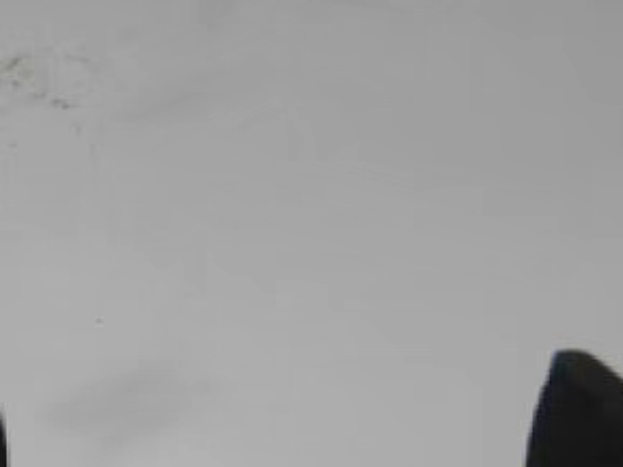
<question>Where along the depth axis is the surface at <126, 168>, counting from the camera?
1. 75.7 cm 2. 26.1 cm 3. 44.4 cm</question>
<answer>3</answer>
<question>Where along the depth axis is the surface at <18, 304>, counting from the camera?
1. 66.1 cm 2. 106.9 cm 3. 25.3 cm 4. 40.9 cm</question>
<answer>4</answer>
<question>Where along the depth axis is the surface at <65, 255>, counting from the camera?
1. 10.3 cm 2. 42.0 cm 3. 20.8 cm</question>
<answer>2</answer>
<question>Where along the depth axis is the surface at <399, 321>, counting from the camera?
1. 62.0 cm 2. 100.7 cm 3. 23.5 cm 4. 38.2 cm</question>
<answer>4</answer>
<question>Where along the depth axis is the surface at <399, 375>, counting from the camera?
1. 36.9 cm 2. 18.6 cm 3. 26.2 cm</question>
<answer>1</answer>
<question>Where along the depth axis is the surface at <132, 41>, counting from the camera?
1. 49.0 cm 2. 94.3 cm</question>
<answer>1</answer>
